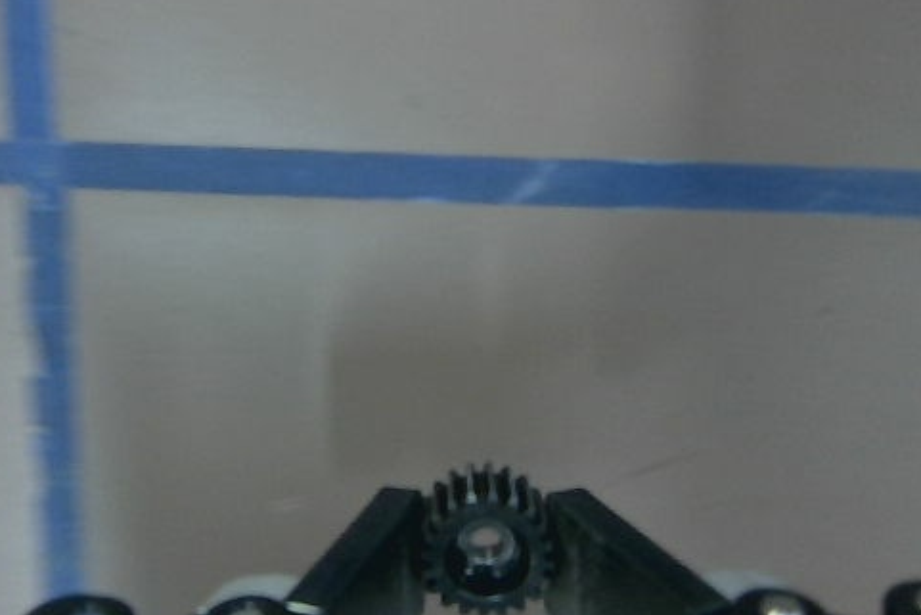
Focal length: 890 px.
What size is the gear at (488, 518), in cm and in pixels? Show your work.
Real size ≈ 2.5 cm
Edges: (488, 464), (488, 614)
Size in pixels = 614 - 464 = 150 px
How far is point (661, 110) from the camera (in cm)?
18.4
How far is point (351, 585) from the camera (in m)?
0.114
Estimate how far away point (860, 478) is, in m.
0.195
